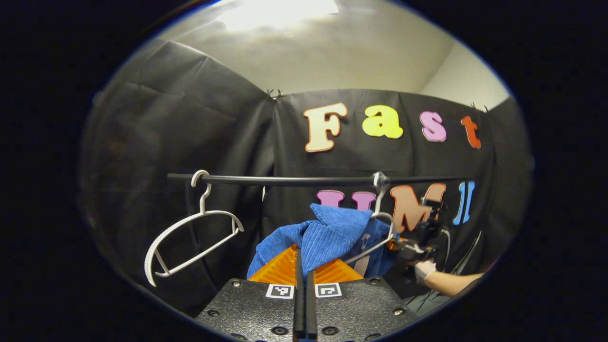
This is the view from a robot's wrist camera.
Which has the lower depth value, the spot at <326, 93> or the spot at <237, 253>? The spot at <237, 253>
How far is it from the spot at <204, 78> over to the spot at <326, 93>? About 28.5 in
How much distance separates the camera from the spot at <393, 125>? About 26.3 in
